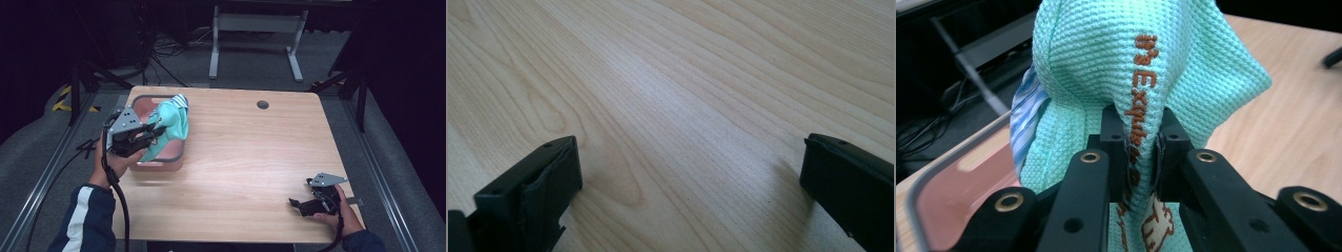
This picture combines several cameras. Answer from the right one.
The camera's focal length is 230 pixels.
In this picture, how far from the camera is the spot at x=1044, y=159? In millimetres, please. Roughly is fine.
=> 119 mm
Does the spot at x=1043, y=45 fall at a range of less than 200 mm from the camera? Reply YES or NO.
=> YES
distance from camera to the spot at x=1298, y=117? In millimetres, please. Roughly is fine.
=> 349 mm
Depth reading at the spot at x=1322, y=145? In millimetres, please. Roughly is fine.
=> 313 mm
